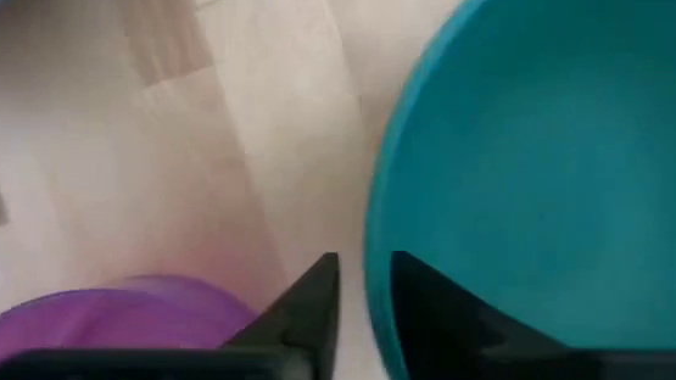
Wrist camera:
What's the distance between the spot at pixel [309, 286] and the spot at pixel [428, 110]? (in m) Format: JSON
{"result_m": 0.057}
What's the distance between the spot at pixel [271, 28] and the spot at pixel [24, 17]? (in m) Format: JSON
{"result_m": 0.086}
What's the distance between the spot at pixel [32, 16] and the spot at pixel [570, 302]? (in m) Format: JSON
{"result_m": 0.207}
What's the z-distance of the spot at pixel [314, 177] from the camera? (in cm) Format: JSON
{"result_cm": 14.9}
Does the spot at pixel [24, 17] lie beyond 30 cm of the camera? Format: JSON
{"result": false}
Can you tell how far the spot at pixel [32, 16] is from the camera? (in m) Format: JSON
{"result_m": 0.135}
